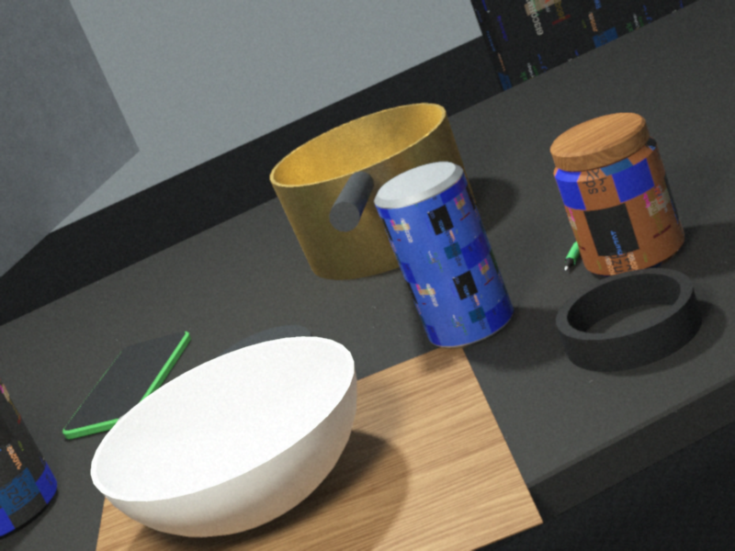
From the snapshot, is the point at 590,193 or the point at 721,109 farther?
the point at 721,109

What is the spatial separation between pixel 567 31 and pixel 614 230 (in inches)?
72.73

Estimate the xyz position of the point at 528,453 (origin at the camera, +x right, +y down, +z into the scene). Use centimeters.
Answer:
(9.6, 10.6, 73.4)

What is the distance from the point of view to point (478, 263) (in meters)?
0.866

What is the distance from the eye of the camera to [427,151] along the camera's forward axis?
3.480 ft

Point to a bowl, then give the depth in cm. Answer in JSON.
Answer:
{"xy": [231, 437], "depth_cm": 86.0}

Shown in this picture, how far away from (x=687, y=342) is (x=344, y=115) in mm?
4472

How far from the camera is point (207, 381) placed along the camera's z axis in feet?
2.850

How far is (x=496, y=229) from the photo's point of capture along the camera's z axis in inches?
42.20

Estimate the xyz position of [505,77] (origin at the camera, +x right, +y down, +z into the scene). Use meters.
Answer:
(0.297, -0.425, 2.652)

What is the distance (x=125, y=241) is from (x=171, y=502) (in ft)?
13.303

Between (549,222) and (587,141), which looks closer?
(587,141)

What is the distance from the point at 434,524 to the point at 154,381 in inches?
15.46

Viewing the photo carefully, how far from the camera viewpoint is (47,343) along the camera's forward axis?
1.240 metres

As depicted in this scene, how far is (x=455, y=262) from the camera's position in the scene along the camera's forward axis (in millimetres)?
857

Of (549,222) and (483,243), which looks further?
(549,222)

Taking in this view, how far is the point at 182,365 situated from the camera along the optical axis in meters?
1.056

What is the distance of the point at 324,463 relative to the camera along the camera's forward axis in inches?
29.22
